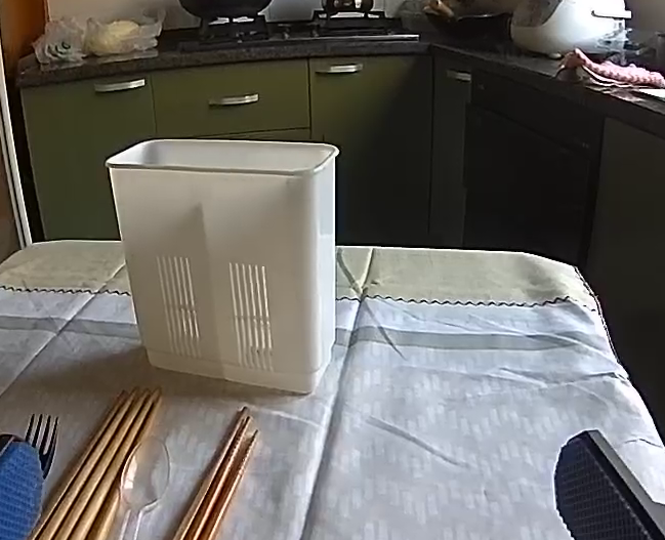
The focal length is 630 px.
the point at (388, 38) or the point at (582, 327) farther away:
the point at (388, 38)
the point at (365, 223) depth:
6.9ft
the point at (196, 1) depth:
6.2ft
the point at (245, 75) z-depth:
5.9ft
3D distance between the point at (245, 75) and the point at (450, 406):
5.2ft
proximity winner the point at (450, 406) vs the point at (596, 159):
the point at (450, 406)
